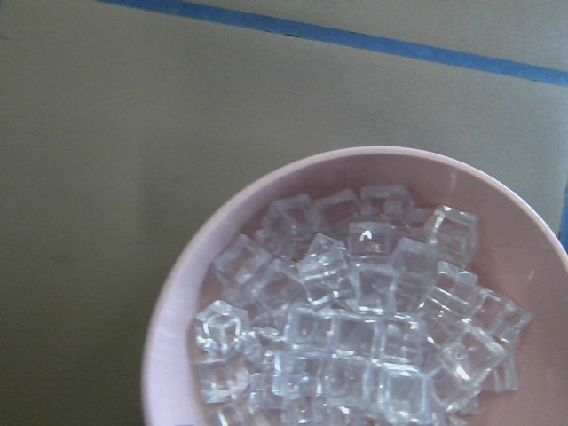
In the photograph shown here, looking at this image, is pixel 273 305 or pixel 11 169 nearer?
pixel 273 305

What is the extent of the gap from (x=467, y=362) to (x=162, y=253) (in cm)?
19.2

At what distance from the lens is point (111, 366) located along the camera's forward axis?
268 mm

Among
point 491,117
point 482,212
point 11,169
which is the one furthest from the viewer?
point 491,117

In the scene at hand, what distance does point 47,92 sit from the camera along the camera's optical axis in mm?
263

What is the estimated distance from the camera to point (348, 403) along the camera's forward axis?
0.220 meters

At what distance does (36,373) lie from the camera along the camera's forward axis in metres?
0.264

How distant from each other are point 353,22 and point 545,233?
0.588ft

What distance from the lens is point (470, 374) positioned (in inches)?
8.60

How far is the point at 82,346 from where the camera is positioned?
26.6 centimetres

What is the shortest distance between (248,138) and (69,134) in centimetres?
11.5

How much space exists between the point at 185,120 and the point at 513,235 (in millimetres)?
203

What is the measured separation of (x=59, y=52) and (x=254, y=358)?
0.744ft

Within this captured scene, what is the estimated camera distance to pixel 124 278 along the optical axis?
10.53 inches

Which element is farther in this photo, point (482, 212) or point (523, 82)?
point (523, 82)

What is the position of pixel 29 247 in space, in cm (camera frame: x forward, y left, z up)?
(26.3, 16.4, -2.3)

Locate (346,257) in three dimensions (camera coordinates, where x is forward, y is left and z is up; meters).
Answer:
(0.226, -0.034, -0.025)

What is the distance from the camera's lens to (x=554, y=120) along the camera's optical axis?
286 millimetres

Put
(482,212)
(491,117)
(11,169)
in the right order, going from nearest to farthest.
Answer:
1. (482,212)
2. (11,169)
3. (491,117)

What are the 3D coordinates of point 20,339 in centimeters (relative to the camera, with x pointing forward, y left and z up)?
(26.4, 17.0, -8.2)

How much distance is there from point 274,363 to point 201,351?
41 mm

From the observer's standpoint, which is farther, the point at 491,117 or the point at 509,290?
the point at 491,117

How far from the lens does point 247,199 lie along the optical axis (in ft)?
0.574
